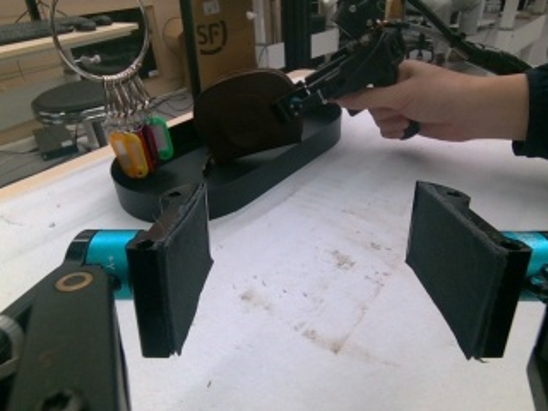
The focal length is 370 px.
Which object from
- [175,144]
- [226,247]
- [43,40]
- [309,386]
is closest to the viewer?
[309,386]

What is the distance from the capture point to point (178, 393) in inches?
7.83

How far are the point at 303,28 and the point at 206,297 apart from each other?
137.0cm

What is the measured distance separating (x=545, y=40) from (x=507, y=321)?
3.59 metres

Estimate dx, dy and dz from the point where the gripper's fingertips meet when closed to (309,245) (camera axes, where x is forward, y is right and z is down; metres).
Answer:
(0.180, 0.017, 0.024)

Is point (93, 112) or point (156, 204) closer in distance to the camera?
point (156, 204)

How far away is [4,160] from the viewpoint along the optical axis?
6.563 feet

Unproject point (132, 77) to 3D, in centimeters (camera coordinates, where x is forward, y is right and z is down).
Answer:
(35.2, -13.4, -12.1)

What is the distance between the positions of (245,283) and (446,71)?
0.881 feet

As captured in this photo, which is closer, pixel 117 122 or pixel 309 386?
pixel 309 386

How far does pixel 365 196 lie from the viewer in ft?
1.14

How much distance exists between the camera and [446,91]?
1.094ft

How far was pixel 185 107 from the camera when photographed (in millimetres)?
2547

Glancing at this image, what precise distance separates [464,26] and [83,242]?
377.4cm

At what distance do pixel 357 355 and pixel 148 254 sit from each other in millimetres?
172

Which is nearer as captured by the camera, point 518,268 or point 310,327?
point 518,268

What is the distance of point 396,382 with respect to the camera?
0.643 ft

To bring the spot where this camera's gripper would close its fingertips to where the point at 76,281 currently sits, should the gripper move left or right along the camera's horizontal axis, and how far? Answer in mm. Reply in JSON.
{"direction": "left", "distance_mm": 47}

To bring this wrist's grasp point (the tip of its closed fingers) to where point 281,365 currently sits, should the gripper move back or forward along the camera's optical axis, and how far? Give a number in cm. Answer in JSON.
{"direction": "forward", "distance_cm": 9.5}

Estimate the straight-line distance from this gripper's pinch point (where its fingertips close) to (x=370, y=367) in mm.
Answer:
130

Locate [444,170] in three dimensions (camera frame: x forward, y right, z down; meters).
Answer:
(0.379, 0.175, -0.036)

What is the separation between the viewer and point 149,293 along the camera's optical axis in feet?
0.25

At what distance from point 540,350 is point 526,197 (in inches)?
12.36

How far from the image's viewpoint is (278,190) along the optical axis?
1.197 feet

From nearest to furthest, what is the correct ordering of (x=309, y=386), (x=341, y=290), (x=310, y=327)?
(x=309, y=386), (x=310, y=327), (x=341, y=290)

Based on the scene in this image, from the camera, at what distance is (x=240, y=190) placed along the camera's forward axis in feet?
1.09

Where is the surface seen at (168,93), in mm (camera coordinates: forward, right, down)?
(2829, -800, -854)
